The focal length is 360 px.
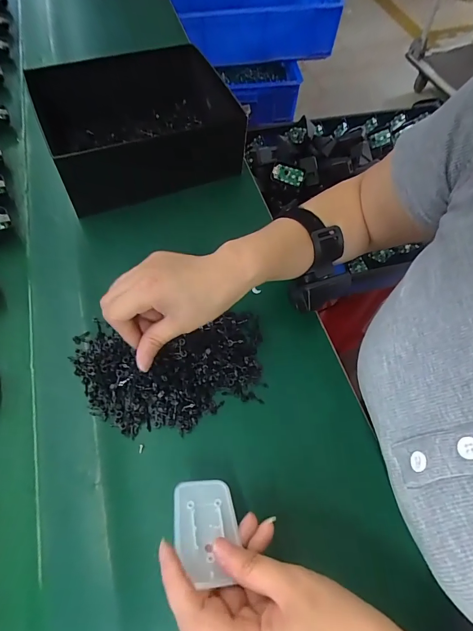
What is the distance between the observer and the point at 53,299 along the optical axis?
39.2 centimetres

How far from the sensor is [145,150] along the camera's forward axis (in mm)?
407

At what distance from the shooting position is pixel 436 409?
0.685ft

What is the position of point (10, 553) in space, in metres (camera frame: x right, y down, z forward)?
(-0.182, 0.192, 0.287)

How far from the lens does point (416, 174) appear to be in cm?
26.4

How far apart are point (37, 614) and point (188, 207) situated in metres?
0.45

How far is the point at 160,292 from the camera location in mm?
279

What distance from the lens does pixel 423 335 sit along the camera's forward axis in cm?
22.4

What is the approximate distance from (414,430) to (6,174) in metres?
0.53

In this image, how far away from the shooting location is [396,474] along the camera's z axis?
0.23 meters

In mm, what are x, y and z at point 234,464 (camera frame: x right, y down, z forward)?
(-2, 134, 320)

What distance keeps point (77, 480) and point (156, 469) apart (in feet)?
0.22

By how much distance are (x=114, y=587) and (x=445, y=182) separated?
1.246 feet

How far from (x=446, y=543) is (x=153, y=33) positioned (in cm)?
110.9

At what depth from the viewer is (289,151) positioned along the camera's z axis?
0.74 meters

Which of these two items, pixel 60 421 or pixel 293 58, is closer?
pixel 60 421

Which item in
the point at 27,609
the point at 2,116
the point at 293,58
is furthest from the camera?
the point at 293,58

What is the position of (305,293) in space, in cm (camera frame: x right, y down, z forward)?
(6.9, -2.2, 35.8)

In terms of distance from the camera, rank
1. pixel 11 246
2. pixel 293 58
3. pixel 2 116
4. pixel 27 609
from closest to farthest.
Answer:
pixel 27 609 → pixel 11 246 → pixel 2 116 → pixel 293 58

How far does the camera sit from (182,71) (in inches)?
19.14

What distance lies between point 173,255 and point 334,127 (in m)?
0.71

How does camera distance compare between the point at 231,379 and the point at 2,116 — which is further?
the point at 2,116

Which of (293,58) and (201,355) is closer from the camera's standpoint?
(201,355)
